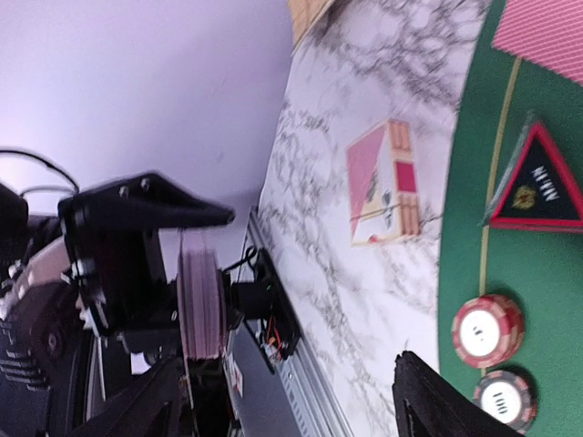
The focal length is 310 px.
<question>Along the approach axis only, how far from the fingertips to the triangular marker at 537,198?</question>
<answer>51mm</answer>
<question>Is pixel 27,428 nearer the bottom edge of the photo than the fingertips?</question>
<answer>yes</answer>
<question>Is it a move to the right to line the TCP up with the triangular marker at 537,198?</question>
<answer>yes</answer>
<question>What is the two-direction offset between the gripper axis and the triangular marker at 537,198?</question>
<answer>127mm right, then 43mm up</answer>
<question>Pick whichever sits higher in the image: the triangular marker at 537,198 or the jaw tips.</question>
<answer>the triangular marker at 537,198</answer>
